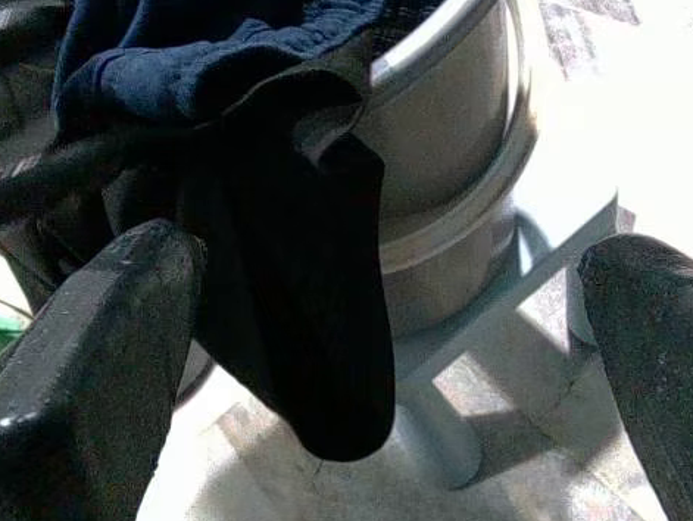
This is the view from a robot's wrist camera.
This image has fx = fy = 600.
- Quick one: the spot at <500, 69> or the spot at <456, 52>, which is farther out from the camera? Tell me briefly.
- I think the spot at <500, 69>.
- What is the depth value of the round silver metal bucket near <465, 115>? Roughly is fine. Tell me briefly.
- Maybe 32 cm.
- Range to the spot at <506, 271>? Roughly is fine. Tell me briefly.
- It's 50 cm away.
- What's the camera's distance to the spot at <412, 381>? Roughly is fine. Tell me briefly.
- Somewhere near 50 cm.
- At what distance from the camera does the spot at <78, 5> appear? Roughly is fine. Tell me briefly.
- Somewhere near 26 cm.
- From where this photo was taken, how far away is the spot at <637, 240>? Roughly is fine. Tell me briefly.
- About 10 cm.
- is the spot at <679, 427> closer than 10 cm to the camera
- Yes.
